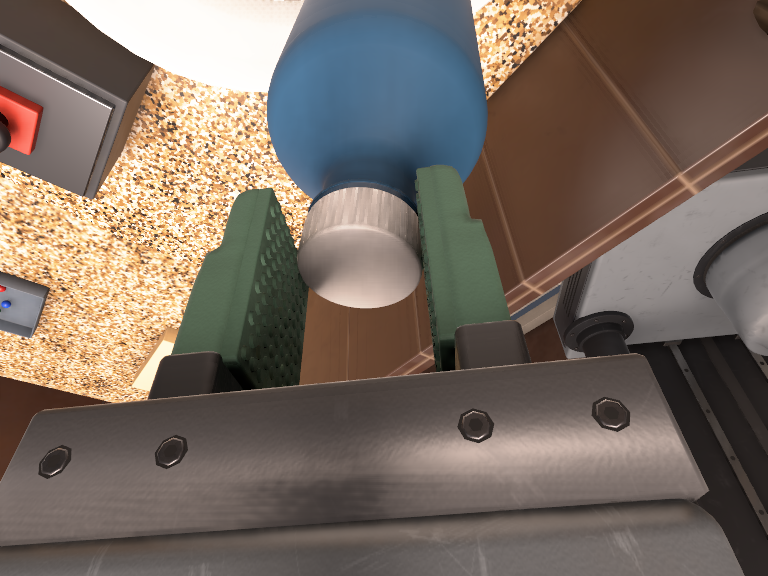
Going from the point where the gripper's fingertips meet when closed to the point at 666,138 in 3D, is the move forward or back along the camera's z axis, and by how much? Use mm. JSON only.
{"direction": "forward", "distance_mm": 163}

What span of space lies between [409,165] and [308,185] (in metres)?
0.042

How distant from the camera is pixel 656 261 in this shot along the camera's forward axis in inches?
20.60

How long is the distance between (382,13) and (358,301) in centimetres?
9.0

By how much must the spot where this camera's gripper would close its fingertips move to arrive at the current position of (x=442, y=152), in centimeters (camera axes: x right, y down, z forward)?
(2.8, -2.9, 2.4)

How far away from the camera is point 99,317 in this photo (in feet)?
2.483

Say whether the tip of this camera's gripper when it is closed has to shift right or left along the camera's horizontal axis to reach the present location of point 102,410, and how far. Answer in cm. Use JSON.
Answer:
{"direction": "left", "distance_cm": 3.6}

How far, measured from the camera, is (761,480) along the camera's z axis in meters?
0.532

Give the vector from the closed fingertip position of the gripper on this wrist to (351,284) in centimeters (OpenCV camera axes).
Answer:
(-0.2, 1.5, 0.5)

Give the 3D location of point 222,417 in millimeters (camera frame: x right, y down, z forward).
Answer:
(-24, 19, 68)

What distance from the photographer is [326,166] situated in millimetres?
148

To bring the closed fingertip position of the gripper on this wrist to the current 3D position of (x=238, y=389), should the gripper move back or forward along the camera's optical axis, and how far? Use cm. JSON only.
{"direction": "back", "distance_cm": 4.1}

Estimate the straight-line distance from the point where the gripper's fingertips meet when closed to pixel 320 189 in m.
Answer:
0.036

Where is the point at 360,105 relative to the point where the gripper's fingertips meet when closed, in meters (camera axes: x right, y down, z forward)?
(0.001, -0.040, 0.011)

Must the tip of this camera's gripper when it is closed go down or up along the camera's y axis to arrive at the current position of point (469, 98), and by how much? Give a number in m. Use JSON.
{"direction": "up", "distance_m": 0.047}

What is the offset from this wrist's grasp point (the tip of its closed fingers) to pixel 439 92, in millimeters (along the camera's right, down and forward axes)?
(26, -46, 16)

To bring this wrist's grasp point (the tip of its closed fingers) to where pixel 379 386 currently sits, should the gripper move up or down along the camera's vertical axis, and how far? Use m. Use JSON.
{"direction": "down", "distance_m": 0.031}

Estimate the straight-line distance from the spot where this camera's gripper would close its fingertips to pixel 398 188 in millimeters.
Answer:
19

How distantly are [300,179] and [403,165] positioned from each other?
46 mm

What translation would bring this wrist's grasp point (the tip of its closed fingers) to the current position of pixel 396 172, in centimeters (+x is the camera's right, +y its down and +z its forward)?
(1.2, -1.9, 1.0)
